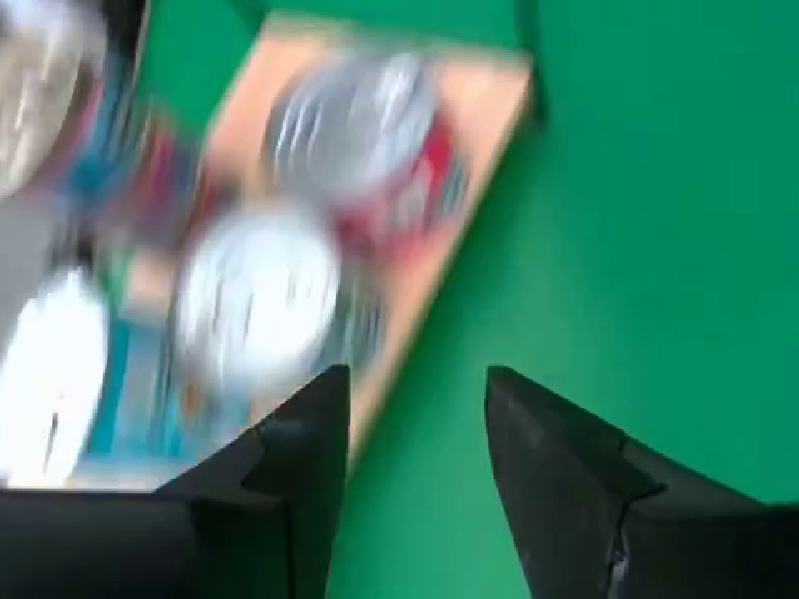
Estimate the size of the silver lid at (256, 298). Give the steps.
Real span ≈ 8.1 cm
Edge pixels: (253, 390), (260, 208)
Apparent span = √((260 - 253)² + (390 - 208)²) = 182 px
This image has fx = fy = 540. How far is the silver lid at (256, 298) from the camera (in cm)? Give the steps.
Depth = focal length × real span / apparent span = 540 × 8.1 / 182 = 24.0 cm
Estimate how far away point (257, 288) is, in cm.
23.4
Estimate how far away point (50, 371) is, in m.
0.218
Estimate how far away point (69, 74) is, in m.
0.227
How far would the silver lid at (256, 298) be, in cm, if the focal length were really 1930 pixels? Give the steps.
Depth = focal length × real span / apparent span = 1930 × 8.1 / 182 = 85.9 cm
